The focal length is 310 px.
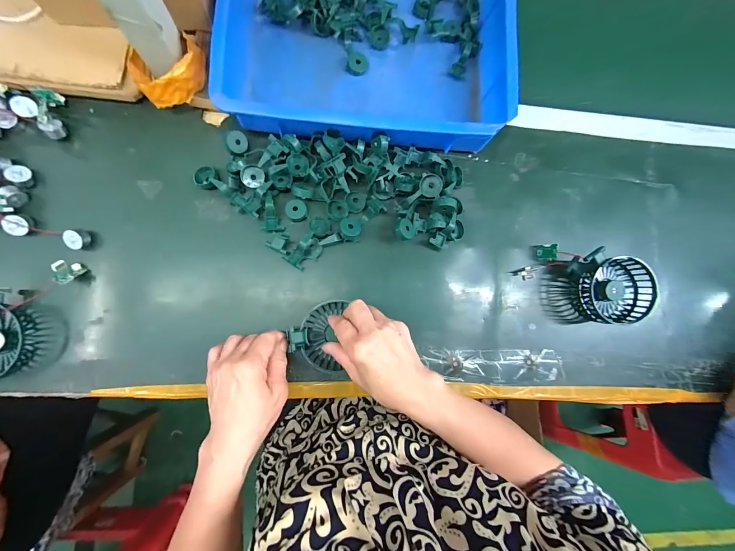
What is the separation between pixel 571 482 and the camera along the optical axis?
0.33 meters

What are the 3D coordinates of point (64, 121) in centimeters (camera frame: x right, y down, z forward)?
(-38.4, -19.6, 39.7)

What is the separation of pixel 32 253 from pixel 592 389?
751 millimetres

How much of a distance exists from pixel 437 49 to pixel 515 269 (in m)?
0.35

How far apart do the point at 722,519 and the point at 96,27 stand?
6.644ft

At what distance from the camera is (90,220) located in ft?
1.31

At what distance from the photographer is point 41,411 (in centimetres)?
57.8

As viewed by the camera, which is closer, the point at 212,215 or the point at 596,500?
the point at 596,500

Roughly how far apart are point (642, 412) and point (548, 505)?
60.2 centimetres

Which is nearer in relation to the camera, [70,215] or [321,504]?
[321,504]

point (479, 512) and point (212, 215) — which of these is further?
point (212, 215)

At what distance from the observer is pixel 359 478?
0.29 meters

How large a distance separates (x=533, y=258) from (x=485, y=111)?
0.22 meters

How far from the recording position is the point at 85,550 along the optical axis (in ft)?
3.12

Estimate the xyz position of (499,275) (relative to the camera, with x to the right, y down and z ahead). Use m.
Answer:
(0.187, 0.000, 0.442)

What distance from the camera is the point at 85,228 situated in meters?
0.40

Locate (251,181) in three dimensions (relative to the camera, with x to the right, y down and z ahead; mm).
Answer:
(-147, -120, 399)

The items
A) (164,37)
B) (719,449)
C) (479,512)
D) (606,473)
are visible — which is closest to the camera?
(479,512)

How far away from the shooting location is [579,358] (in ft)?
1.46

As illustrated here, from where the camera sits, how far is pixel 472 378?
430 mm

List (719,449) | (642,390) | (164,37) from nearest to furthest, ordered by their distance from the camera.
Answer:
(164,37)
(642,390)
(719,449)

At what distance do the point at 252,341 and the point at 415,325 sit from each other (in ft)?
0.70

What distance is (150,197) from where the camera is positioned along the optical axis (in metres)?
0.41
